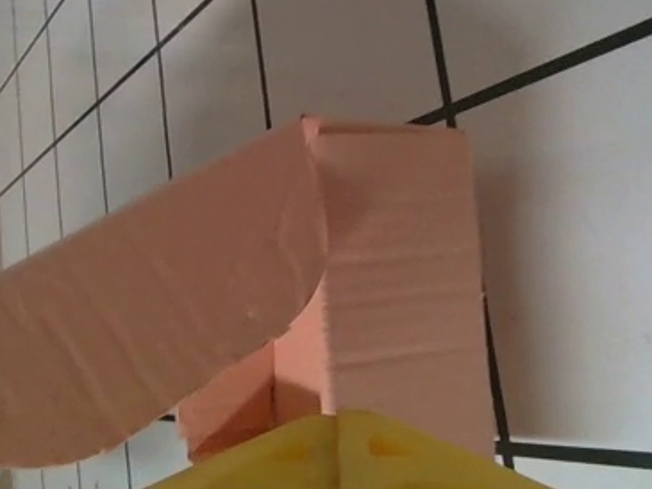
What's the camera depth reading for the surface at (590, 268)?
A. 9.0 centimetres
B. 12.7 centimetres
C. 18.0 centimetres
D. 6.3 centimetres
C
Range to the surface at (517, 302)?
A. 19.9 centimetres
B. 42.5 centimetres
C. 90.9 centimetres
A
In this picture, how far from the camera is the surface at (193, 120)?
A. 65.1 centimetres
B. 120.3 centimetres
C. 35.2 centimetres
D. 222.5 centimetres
C
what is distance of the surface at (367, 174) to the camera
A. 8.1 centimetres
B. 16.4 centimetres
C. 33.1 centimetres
B
